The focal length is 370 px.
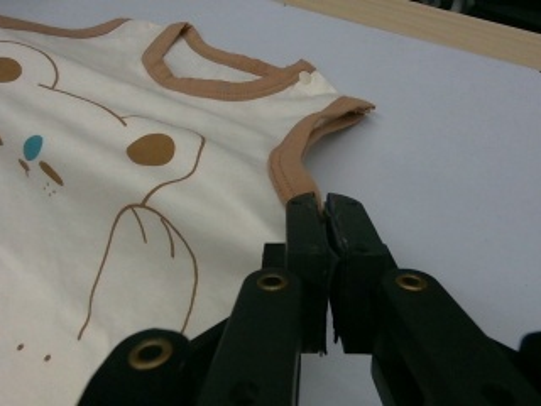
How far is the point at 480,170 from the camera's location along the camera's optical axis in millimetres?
196

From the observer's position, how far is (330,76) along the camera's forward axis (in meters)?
0.251

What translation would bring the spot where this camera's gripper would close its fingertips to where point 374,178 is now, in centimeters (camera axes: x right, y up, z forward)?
(4.2, 2.0, 8.6)

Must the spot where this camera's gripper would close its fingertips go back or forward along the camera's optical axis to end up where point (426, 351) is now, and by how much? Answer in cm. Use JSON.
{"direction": "back", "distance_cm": 5.8}

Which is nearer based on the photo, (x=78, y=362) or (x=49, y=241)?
(x=78, y=362)

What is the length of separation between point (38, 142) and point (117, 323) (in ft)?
0.412

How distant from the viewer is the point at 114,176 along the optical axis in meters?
0.196

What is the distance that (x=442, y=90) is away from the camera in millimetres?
235

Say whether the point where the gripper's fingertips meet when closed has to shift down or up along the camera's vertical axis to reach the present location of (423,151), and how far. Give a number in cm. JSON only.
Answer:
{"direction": "up", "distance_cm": 3.6}

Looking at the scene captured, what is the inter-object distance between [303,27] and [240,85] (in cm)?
8.9

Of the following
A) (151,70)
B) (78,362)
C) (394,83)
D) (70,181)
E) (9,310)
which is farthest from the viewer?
(151,70)

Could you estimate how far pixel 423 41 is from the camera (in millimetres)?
268

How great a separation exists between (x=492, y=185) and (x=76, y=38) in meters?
0.319

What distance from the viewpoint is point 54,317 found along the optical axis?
162mm

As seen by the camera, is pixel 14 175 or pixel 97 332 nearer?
pixel 97 332

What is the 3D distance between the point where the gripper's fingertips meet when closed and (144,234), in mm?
100

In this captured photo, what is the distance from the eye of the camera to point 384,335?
0.232 ft

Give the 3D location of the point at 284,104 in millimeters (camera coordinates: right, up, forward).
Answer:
(9, 63, 232)

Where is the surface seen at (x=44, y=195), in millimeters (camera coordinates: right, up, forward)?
(-119, 4, 200)

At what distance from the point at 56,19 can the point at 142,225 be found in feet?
0.833

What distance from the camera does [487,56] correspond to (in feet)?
0.843

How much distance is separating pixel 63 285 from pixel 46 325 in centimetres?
1.9

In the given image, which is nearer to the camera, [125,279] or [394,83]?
[125,279]

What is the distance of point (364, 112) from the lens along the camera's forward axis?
22.3 centimetres

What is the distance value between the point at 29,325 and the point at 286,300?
0.481ft

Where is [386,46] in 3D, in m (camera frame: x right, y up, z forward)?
(0.086, 0.116, 0.268)

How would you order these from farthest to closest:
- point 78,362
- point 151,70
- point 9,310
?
point 151,70
point 9,310
point 78,362
